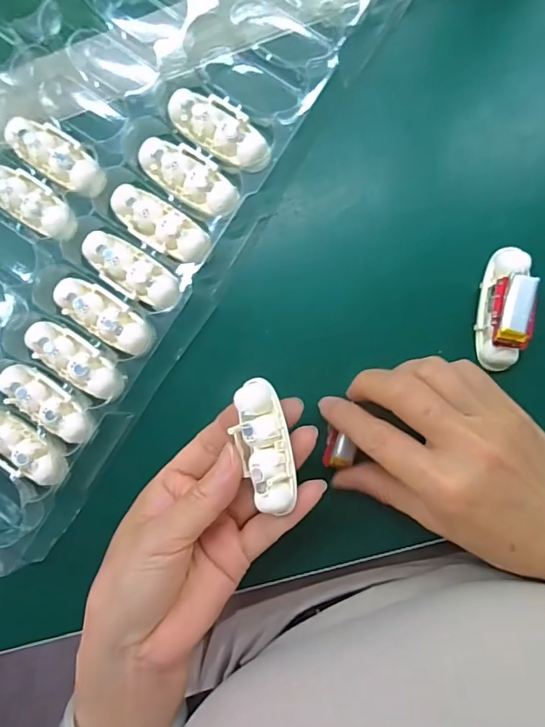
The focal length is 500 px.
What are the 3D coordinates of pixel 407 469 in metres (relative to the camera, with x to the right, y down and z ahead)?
(0.062, 0.048, 0.226)

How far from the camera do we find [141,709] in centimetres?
23.0

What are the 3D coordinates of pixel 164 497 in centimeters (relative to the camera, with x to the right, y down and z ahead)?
(-5.6, 7.0, 25.7)

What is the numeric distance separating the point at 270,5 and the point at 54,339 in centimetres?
22.6

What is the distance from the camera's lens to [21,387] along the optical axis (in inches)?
11.26

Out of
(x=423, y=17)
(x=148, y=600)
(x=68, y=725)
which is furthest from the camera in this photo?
(x=423, y=17)

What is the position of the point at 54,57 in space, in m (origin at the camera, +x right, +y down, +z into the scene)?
(-0.127, -0.178, 0.289)

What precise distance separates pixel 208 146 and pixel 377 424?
0.591 feet

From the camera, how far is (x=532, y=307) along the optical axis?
24.9 centimetres

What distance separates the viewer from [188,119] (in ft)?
0.90

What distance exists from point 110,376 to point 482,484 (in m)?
0.20

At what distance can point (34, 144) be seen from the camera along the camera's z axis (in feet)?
0.93

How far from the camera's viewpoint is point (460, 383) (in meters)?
0.23

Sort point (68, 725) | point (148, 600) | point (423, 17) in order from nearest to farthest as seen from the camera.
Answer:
point (148, 600) < point (68, 725) < point (423, 17)

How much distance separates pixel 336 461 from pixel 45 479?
6.55 inches

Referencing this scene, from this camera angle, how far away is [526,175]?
28.8 centimetres

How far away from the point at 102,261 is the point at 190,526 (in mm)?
154

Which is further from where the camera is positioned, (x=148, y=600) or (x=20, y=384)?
(x=20, y=384)

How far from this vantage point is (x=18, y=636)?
41.5 centimetres

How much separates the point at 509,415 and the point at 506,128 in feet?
0.55

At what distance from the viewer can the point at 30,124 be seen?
28.8 centimetres

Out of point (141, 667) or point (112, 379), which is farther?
point (112, 379)

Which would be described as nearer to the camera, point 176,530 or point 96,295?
point 176,530
